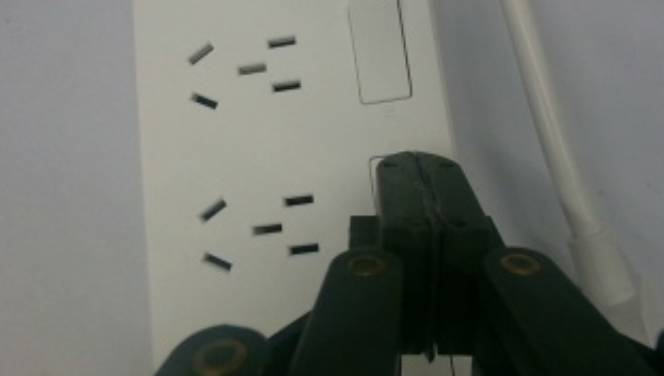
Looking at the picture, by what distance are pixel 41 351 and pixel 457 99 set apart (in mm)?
154

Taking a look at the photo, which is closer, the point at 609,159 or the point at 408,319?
the point at 408,319

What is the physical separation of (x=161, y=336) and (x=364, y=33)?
9.6cm

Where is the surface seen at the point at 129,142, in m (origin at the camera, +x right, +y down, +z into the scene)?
(-0.067, -0.016, 0.160)

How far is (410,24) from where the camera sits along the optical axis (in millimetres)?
122

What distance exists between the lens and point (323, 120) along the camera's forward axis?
0.12 metres

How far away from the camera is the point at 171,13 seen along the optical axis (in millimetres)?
135

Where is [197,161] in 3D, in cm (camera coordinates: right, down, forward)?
(-3.6, -0.7, 12.9)

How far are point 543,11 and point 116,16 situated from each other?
14.4 cm

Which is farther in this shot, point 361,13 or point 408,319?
point 361,13

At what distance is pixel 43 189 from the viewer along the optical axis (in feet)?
0.54

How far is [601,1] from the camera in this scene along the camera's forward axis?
0.448ft

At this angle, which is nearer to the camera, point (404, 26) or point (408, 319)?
point (408, 319)

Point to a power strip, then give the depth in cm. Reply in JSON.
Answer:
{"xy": [274, 133], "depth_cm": 12.6}

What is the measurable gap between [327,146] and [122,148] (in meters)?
0.08

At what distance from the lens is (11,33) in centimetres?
17.2

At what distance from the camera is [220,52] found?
0.13 m

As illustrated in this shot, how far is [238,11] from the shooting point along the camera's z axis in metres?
0.13
